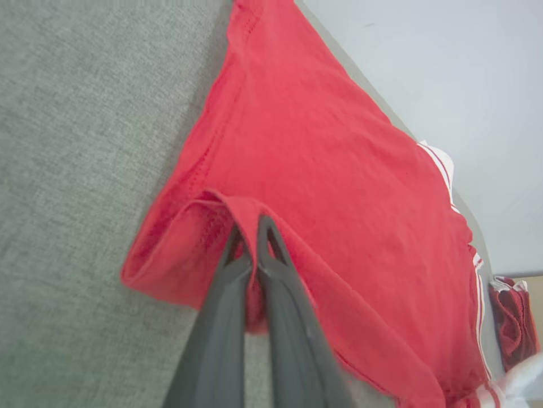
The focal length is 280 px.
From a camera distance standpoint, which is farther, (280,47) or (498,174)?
(498,174)

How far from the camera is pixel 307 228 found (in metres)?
0.180

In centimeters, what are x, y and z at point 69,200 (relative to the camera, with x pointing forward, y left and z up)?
(9.2, 7.3, 0.1)

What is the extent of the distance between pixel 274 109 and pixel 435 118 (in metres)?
0.580

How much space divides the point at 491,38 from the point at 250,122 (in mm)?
546

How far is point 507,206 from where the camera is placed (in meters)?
0.844

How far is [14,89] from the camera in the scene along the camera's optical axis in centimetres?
8.7

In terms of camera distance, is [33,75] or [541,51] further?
[541,51]

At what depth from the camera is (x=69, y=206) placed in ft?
0.300

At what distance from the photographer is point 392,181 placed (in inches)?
11.31

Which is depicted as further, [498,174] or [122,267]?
[498,174]

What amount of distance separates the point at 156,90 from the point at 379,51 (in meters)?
0.522

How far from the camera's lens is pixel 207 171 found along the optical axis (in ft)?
0.442

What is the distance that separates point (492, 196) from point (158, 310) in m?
0.978

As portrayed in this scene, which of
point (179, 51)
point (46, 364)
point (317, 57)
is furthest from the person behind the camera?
point (317, 57)

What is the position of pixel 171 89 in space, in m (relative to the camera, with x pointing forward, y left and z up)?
(0.131, 0.049, 0.056)

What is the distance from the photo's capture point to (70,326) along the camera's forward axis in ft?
0.277

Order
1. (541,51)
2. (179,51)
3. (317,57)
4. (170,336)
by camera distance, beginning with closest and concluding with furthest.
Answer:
1. (170,336)
2. (179,51)
3. (317,57)
4. (541,51)

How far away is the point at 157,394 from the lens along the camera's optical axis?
96 mm

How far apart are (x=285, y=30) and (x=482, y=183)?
0.794m

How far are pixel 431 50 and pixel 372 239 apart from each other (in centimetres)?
46.1

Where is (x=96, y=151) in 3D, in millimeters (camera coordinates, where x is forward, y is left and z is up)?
(101, 68, 21)

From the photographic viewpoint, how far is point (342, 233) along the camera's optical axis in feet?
0.673
